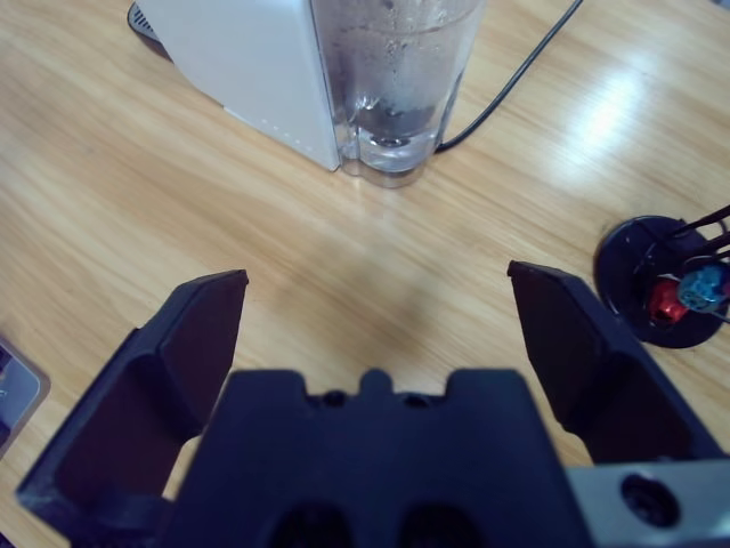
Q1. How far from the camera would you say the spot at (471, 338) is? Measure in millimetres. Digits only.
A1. 269

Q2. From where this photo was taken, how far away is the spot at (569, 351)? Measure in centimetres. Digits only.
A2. 8.9

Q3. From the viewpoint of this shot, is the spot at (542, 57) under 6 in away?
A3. No

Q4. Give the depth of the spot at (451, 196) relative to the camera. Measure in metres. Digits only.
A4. 0.297

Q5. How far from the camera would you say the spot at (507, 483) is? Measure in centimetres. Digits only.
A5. 4.5

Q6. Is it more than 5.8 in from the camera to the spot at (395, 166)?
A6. Yes

